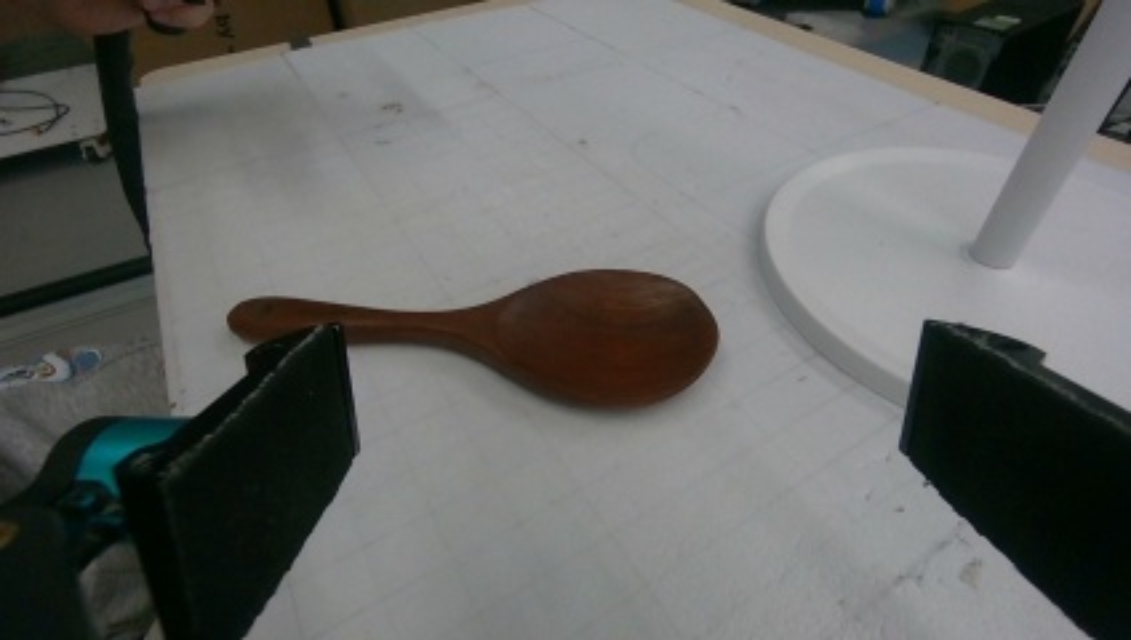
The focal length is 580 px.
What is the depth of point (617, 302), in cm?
24.3
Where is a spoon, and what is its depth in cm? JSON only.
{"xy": [601, 337], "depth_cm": 23.3}
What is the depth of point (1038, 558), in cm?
6.9
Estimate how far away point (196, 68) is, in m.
0.517
